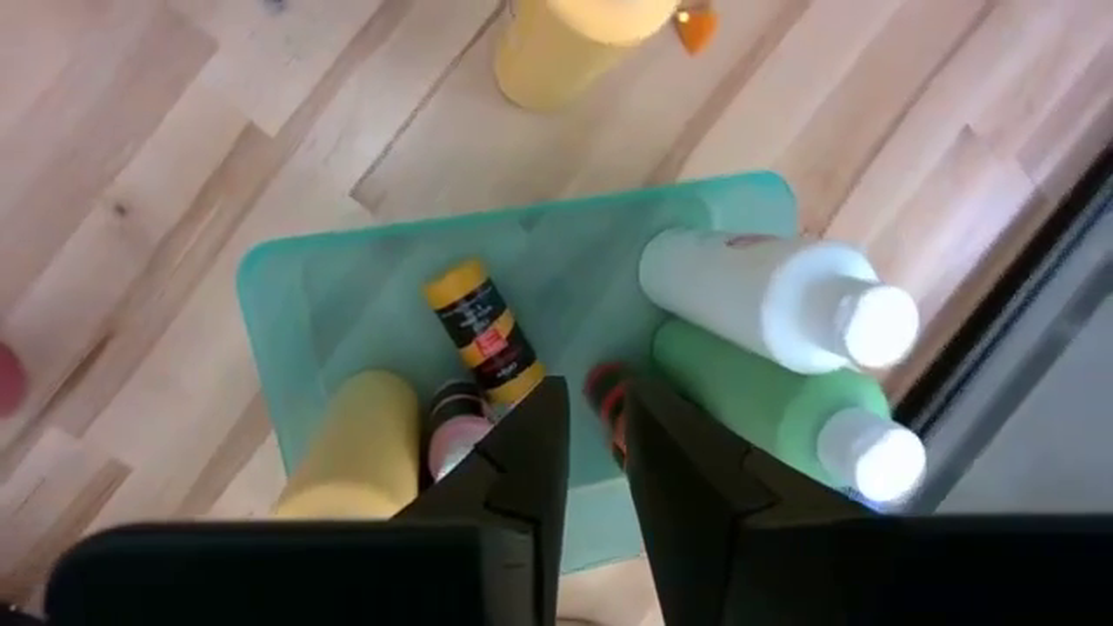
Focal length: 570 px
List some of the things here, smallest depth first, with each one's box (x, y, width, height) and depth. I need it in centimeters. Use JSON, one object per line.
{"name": "white bottle", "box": [638, 230, 282, 144], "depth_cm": 18.9}
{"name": "yellow container", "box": [273, 370, 146, 148], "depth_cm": 19.7}
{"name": "yellow container", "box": [496, 0, 184, 110], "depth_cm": 19.8}
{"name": "green bottle", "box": [652, 320, 273, 183], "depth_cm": 19.9}
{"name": "black pink small bottle", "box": [428, 381, 66, 101], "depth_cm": 26.6}
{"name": "yellow black small bottle", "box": [424, 259, 120, 148], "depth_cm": 29.0}
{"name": "teal plastic bin", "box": [238, 172, 558, 400], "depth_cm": 30.1}

